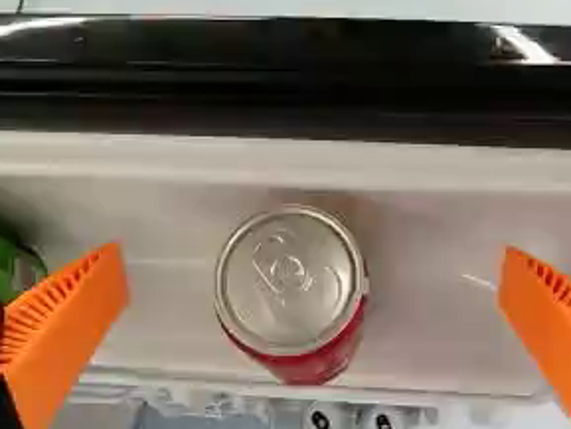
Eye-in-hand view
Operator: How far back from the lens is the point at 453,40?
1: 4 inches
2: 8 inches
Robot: 1
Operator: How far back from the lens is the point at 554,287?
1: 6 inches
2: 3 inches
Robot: 1
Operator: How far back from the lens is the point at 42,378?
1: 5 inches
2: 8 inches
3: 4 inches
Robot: 1
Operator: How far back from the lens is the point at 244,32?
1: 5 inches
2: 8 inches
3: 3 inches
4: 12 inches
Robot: 1
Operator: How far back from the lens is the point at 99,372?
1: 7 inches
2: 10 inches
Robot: 2
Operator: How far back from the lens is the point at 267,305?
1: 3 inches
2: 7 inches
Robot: 2
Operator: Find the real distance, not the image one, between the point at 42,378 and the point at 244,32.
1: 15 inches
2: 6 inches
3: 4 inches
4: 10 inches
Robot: 3
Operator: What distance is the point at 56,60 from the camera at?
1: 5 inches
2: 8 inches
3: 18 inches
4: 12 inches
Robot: 1
